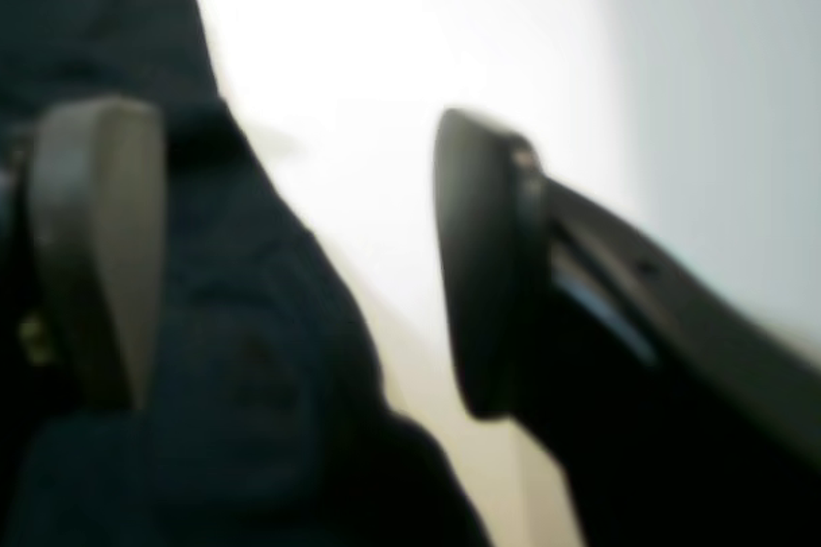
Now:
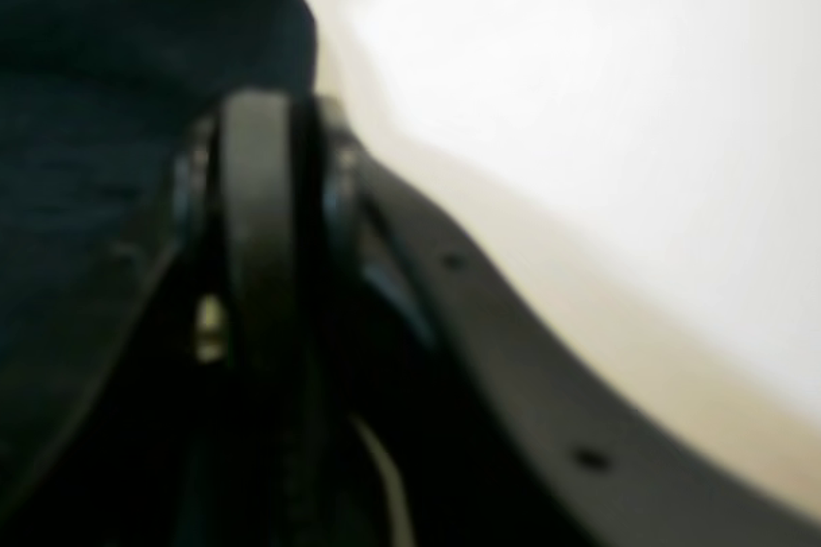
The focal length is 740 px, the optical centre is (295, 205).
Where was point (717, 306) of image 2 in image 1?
hidden
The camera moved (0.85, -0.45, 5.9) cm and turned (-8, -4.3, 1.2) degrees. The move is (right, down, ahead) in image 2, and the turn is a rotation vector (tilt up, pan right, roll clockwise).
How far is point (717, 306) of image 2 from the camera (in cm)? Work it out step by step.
Match in image 1: hidden, so can't triangulate
Depth ≈ 10.9 cm
